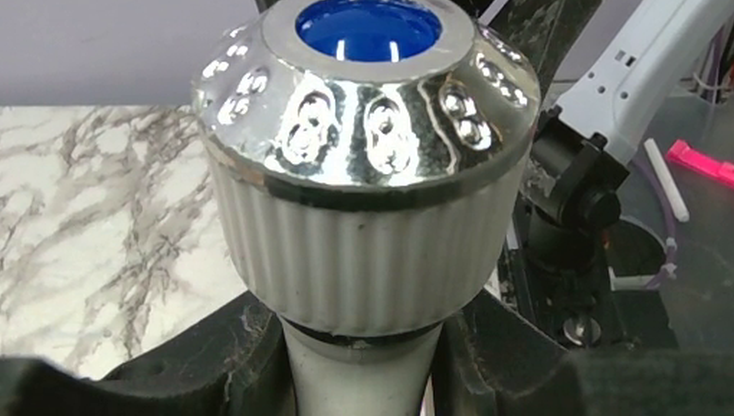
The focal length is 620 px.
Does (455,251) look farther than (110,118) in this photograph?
No

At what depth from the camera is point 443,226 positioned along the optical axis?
6.0cm

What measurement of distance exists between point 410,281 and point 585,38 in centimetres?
79.2

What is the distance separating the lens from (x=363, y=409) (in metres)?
0.090

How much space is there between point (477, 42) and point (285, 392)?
0.057 meters

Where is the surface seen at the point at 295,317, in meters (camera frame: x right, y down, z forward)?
(-0.008, 0.012, 0.073)

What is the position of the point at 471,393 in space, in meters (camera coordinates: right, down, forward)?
(0.010, 0.018, 0.061)

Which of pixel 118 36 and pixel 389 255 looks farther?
pixel 118 36

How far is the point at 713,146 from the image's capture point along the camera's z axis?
68.4 centimetres

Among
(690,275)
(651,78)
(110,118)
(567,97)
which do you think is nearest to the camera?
(651,78)

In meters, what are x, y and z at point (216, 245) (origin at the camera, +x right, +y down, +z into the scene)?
(-0.145, 0.036, 0.619)

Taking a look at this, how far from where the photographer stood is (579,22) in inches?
7.09

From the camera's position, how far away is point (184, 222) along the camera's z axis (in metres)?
0.644

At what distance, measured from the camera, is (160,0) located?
75.1cm

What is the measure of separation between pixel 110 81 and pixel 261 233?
33.44 inches

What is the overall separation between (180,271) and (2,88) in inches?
17.71

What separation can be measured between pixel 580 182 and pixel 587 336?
13.5cm

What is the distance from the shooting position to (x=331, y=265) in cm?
6.3

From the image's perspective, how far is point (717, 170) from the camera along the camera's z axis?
0.644 m

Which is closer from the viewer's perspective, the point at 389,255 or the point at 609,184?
the point at 389,255

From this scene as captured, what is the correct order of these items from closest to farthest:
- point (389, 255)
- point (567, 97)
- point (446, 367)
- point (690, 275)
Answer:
1. point (389, 255)
2. point (446, 367)
3. point (567, 97)
4. point (690, 275)

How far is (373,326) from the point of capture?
0.231 ft

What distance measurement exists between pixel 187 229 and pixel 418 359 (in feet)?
1.895
